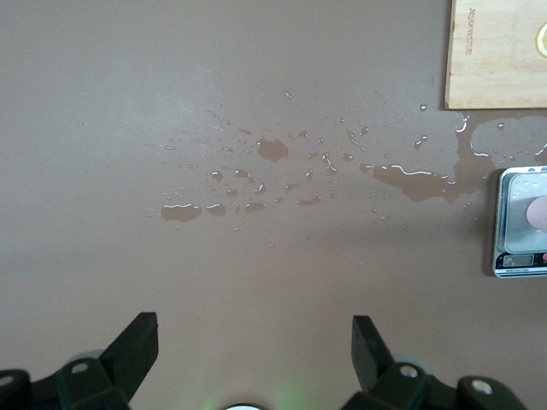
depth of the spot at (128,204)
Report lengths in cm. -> Around 59.4 cm
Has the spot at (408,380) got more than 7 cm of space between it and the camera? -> Yes
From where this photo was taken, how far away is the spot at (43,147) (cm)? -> Around 57.2 cm
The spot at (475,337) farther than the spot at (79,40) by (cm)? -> Around 11.3 cm
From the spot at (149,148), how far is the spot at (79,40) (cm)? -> Around 20.3 cm
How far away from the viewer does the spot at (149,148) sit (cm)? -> Around 57.4 cm
